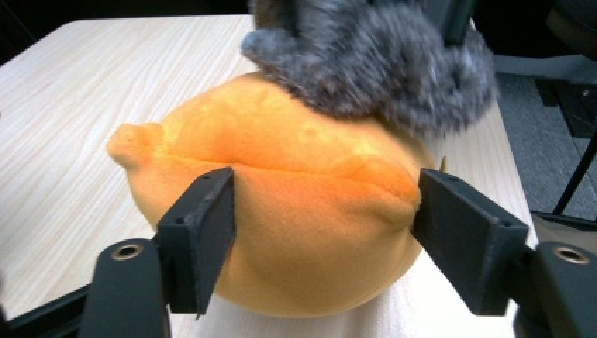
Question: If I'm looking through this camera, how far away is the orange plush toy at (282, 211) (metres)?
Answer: The depth is 0.085 m.

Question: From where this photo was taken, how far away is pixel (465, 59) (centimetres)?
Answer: About 10.3 cm.

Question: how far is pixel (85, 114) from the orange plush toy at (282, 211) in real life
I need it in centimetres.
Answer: 32.3 cm or so.

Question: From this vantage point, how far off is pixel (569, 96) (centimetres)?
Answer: The depth is 115.7 cm.

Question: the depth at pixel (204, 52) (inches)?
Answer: Approximately 14.5 in.

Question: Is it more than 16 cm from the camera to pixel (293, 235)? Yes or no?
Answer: No.

